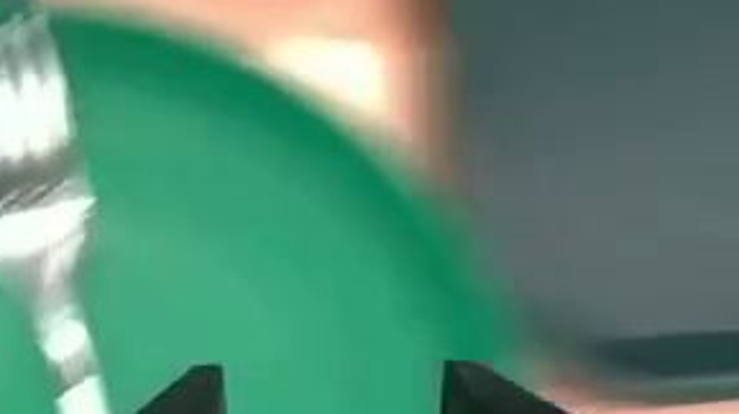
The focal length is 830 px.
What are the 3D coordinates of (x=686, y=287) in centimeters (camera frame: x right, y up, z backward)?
(10.6, -2.8, -29.8)

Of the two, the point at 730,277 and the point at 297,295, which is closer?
the point at 297,295

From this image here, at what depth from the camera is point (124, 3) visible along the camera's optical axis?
243 mm

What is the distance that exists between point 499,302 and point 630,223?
5.7cm

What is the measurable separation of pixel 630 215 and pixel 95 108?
0.588 feet

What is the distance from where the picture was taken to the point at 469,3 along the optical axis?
28.6 centimetres

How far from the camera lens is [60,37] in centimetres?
22.8

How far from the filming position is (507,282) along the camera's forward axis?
27.2 centimetres

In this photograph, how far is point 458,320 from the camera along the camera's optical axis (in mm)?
252

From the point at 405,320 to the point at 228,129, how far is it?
7.8cm

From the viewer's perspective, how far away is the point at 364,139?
0.243 meters

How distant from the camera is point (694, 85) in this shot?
1.031 ft

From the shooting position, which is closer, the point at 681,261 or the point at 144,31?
the point at 144,31

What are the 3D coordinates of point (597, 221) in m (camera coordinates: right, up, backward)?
(0.074, -0.005, -0.288)

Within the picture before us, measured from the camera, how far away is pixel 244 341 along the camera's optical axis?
23.6cm

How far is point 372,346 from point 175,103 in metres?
0.093

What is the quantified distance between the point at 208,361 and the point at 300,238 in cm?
4.6

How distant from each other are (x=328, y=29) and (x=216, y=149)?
0.182ft

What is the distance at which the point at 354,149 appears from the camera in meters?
0.247

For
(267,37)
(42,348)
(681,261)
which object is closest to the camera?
(42,348)

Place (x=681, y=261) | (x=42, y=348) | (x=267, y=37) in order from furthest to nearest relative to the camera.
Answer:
(x=681, y=261) > (x=267, y=37) > (x=42, y=348)

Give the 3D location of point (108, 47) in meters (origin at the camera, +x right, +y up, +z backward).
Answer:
(-0.075, 0.046, -0.231)

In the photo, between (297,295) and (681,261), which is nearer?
(297,295)
